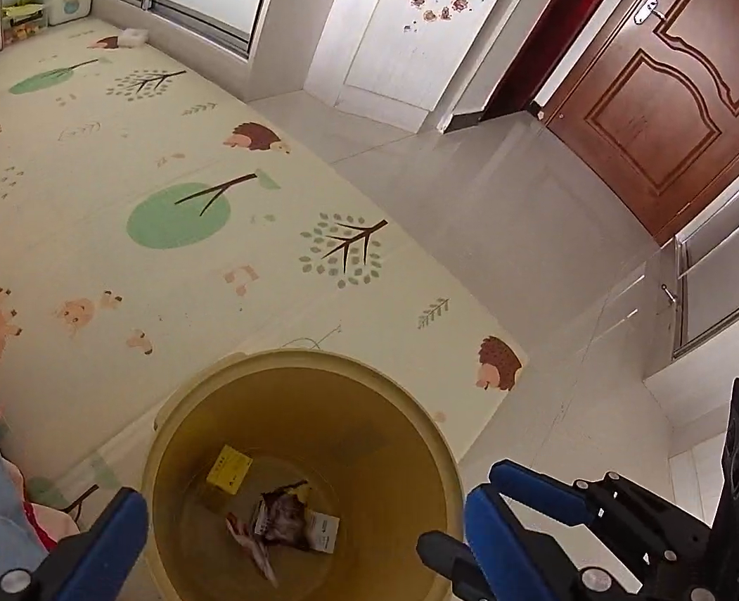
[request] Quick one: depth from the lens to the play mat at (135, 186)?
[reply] Roughly 30 inches.
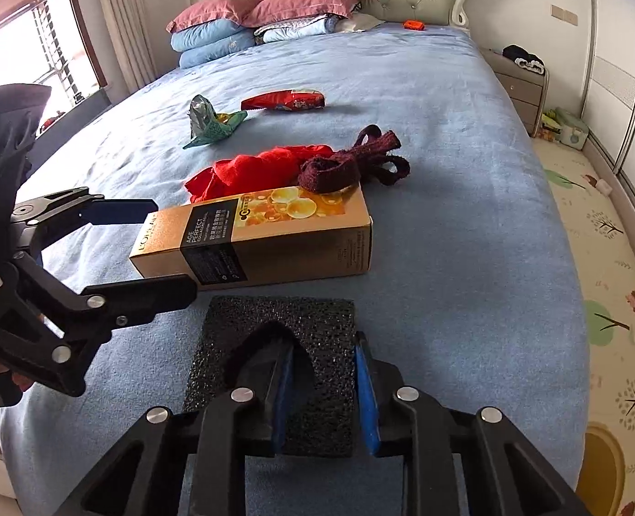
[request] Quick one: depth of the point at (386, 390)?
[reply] Roughly 3 inches.
